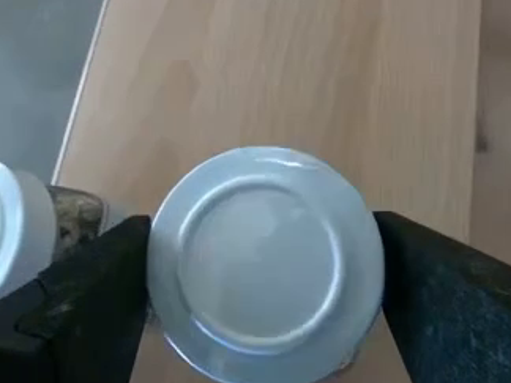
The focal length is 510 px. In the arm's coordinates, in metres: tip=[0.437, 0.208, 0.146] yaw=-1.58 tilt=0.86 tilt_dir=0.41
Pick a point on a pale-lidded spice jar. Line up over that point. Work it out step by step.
Pale-lidded spice jar: pixel (265, 264)
Spot straight below the gripper: (265, 234)
Offset right in the picture ≈ 0.005 m
Offset up in the picture ≈ -0.009 m
Picture right, in the arm's axes = (cos(yaw), sin(yaw)) = (cos(-1.58), sin(-1.58)) = (-0.009, -1.000)
Picture up, in the arm's axes = (-sin(yaw), cos(yaw)) = (1.000, -0.009)
Move = offset right · picture right + offset up · picture up = 0.005 · (-0.009, -1.000) + (-0.009) · (1.000, -0.009) = (-0.009, -0.005) m
Target = tip + move = (0.437, 0.208) + (-0.009, -0.005) = (0.428, 0.203) m
Length of the move = √((-0.009)² + (-0.005)²) = 0.010 m
Already lined up (within 0.02 m)? 0.010 < 0.02, so yes
